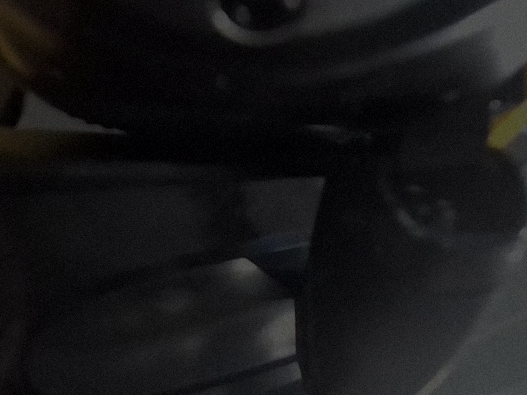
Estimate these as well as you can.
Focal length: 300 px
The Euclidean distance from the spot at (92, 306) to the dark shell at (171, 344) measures 2.3 cm.
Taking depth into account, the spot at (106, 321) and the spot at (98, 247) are 2.0 cm apart.
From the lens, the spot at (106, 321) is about 6.6 cm away.
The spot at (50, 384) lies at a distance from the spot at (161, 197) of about 5.1 cm.
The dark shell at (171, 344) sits 7.5 cm from the camera.
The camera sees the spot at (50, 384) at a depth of 6.4 cm.
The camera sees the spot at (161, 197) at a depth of 6.0 cm.
